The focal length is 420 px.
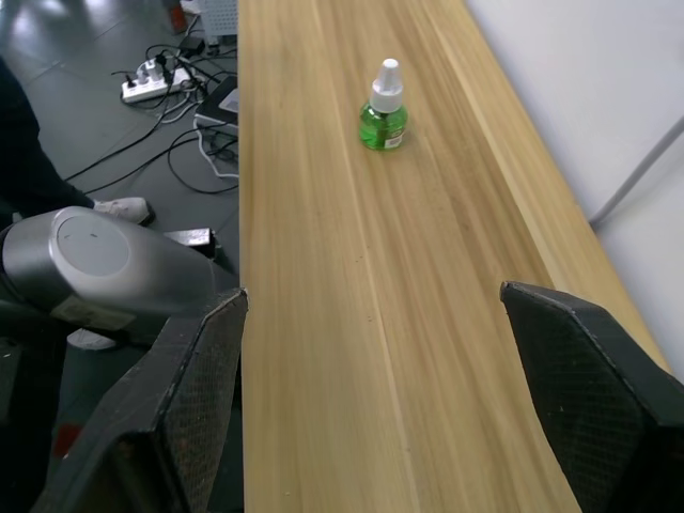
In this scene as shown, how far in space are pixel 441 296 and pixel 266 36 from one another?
0.41 m

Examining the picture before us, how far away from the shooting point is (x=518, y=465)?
280mm

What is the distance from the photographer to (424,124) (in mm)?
463

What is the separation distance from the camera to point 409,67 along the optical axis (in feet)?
1.69

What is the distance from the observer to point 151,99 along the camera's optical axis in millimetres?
1361

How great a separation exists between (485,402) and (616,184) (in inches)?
10.43

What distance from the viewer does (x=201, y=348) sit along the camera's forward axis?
0.232 ft

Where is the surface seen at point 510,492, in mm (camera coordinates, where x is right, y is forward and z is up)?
(110, 271, -154)

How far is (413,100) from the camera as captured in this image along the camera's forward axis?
0.48m

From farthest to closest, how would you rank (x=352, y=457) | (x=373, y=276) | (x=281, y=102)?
(x=281, y=102), (x=373, y=276), (x=352, y=457)

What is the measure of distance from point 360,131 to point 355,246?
0.13 m

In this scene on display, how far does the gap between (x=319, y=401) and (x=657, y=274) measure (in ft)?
1.07

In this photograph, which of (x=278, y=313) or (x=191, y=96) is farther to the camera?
(x=191, y=96)

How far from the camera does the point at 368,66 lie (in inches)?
20.16

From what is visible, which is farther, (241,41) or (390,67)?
(241,41)

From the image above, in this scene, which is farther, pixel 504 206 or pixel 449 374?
pixel 504 206

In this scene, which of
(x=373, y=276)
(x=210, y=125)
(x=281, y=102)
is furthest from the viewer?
(x=210, y=125)

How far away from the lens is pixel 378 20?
56.7 cm

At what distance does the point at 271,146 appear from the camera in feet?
1.43

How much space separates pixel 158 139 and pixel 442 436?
1.27 metres

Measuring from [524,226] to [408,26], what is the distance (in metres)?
0.34

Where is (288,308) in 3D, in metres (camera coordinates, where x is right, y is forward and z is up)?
(-0.044, 0.339, -0.042)

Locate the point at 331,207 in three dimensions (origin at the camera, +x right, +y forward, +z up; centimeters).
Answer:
(-1.0, 39.7, 4.6)
